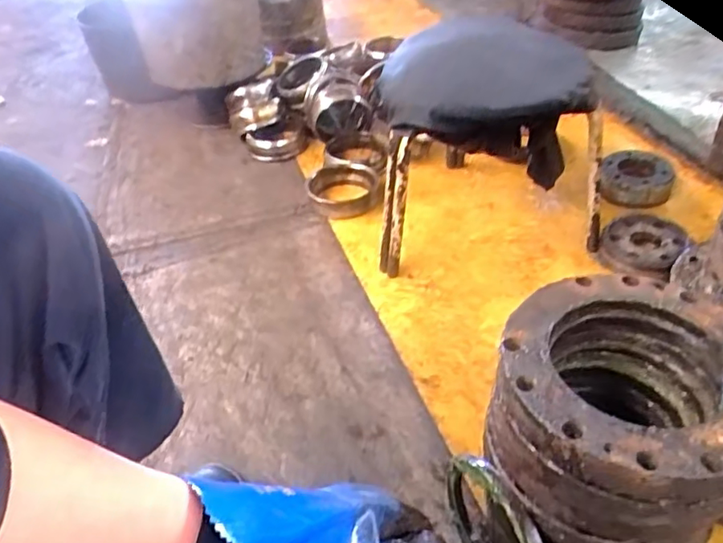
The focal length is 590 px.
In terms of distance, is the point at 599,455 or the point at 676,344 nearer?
the point at 599,455

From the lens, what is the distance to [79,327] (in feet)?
1.090

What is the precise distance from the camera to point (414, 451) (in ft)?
2.273

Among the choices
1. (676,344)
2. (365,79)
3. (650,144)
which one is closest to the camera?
(676,344)

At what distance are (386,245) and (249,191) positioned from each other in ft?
1.227

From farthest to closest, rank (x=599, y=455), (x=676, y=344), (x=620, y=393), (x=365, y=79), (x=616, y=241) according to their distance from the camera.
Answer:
(x=365, y=79) > (x=616, y=241) > (x=620, y=393) > (x=676, y=344) > (x=599, y=455)

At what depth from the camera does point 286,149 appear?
1.195 metres

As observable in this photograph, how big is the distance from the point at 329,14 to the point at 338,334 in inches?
55.12

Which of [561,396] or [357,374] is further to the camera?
[357,374]

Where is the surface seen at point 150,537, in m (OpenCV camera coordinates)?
(-0.116, 0.147, 0.324)

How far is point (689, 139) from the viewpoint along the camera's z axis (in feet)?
3.488

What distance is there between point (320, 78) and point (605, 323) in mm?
876

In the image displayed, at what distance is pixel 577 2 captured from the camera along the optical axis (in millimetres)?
1321

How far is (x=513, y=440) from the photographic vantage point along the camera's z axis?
1.498 feet

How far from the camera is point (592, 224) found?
89.5 cm

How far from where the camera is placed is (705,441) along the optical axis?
1.276ft

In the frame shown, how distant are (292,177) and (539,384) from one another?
788mm

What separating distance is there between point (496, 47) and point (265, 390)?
0.550 m

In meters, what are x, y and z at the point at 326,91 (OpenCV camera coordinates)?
(-0.065, -0.334, 1.095)

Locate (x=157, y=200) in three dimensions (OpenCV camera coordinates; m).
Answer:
(-0.401, -0.140, 1.154)

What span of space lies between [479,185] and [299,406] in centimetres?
53.7

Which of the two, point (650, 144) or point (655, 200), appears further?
point (650, 144)

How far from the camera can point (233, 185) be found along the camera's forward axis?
3.772 ft
